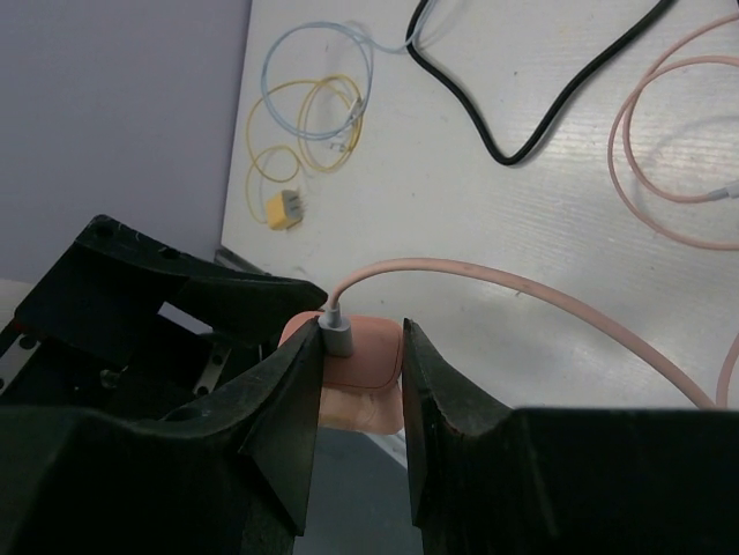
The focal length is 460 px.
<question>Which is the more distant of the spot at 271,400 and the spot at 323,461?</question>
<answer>the spot at 323,461</answer>
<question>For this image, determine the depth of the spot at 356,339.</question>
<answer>about 0.160 meters</answer>
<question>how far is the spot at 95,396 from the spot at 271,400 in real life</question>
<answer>about 0.171 meters</answer>
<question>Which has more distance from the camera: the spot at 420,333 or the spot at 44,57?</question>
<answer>the spot at 44,57</answer>
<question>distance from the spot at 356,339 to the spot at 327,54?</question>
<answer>about 0.491 meters</answer>
